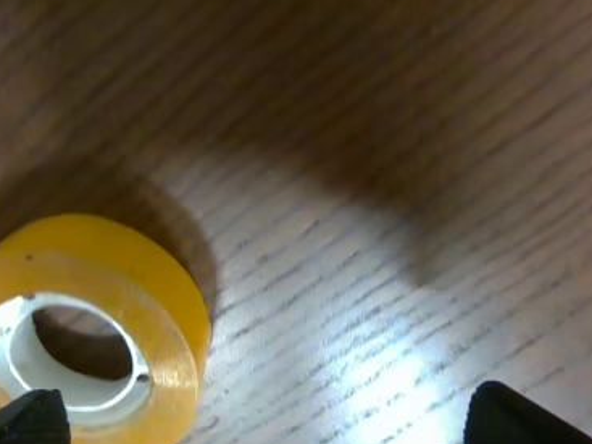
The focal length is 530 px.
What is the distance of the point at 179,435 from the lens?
107 millimetres

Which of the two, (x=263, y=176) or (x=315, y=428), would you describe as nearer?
(x=263, y=176)

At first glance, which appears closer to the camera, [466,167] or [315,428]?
[466,167]

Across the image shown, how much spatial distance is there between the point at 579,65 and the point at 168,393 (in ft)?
0.333

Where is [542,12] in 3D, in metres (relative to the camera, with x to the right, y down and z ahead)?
(0.045, -0.038, 0.099)

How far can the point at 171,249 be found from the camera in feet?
0.369

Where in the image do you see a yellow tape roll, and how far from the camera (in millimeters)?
[68, 344], 120 millimeters

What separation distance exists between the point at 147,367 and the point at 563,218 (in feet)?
0.297

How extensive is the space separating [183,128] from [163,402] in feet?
0.183

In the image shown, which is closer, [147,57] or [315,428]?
[147,57]

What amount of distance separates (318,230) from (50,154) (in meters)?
0.058

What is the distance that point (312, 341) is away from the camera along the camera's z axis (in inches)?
4.74

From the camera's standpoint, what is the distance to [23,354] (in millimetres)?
111

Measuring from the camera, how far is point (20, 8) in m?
0.097

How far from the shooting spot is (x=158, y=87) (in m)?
0.102

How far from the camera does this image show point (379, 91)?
0.337 ft

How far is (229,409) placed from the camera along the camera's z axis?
0.127m

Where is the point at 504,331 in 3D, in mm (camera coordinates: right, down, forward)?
(47, 25, 120)
